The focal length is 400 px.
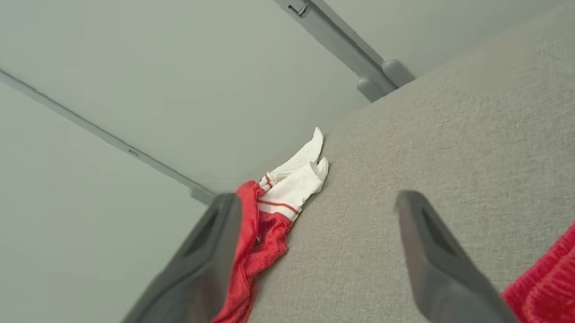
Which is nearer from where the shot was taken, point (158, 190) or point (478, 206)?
point (478, 206)

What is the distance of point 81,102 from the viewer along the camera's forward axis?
123.8 cm

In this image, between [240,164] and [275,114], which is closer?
[275,114]

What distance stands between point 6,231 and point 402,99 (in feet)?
3.92

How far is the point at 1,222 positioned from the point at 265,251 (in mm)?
1060

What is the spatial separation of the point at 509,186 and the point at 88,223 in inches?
50.81

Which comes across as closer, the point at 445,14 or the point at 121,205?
the point at 445,14

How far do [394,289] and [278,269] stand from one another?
16.8 cm

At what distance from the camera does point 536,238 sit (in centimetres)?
21.5

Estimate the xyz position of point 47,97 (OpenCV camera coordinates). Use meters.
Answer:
(-0.743, -0.198, 1.267)

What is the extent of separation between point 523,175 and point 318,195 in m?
0.23

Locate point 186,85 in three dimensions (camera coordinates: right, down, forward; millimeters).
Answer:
(-254, -191, 1027)

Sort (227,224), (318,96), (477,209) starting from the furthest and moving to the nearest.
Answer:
(318,96), (477,209), (227,224)

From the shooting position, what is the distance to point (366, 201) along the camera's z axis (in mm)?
362

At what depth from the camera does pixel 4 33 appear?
1.06 metres

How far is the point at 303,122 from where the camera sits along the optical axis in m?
1.01

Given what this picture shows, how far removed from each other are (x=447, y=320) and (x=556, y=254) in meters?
0.13

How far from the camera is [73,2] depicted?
35.12 inches

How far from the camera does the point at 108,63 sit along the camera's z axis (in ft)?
3.40

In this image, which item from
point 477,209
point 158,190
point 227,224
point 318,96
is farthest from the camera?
point 158,190

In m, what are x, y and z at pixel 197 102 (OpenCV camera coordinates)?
(-0.236, -0.155, 1.073)

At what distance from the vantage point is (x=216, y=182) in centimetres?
144.0

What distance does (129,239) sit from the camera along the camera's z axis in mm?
1329
